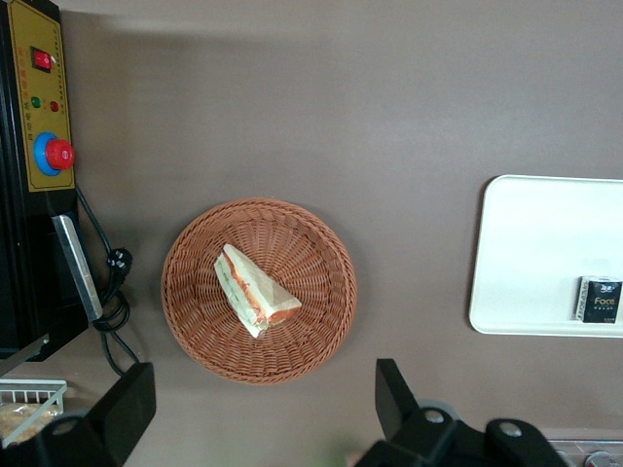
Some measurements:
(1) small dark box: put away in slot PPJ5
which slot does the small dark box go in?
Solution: slot PPJ5
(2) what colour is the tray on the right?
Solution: the tray is white.
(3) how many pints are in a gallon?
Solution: eight pints
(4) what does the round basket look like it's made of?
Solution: woven wicker
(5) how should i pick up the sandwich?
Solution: gently, without squashing it
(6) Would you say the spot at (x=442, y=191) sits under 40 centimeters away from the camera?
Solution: No.
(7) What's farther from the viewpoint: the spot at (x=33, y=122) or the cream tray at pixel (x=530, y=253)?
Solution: The cream tray at pixel (x=530, y=253).
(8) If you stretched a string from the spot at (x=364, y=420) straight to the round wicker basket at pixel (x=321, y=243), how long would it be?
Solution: 34.3 centimeters.
